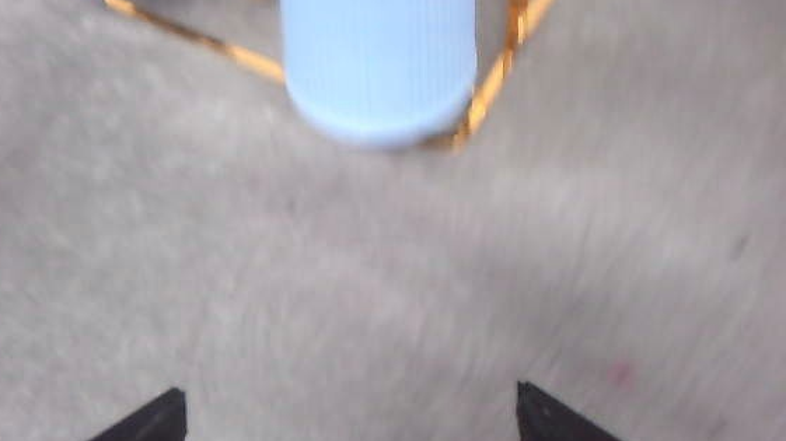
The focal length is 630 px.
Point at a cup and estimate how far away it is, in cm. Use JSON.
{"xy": [377, 27], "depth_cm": 21.9}
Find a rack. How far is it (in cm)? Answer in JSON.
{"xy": [505, 53], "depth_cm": 31.4}
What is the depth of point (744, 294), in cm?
25.9
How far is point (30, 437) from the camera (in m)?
0.264
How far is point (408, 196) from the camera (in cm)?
29.3
